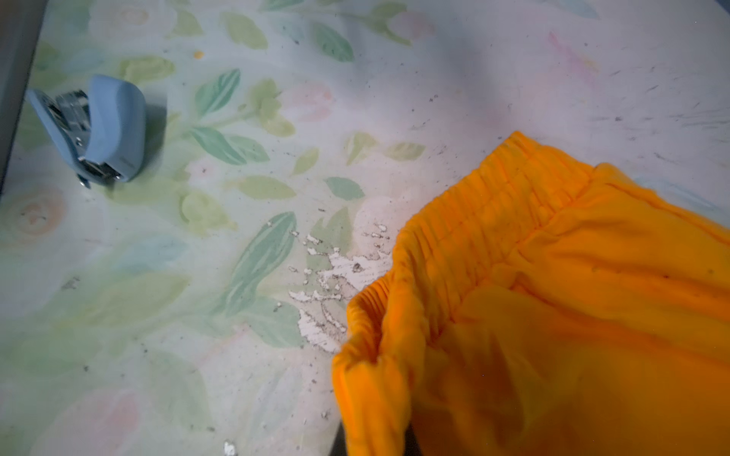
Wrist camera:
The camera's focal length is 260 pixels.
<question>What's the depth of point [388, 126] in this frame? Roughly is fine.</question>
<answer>About 19 cm</answer>
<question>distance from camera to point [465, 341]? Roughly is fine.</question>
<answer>About 14 cm</answer>
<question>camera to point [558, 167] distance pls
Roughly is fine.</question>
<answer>About 17 cm</answer>
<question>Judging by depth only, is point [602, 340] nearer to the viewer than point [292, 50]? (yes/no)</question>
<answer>Yes</answer>
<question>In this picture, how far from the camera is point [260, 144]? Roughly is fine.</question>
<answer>About 18 cm</answer>
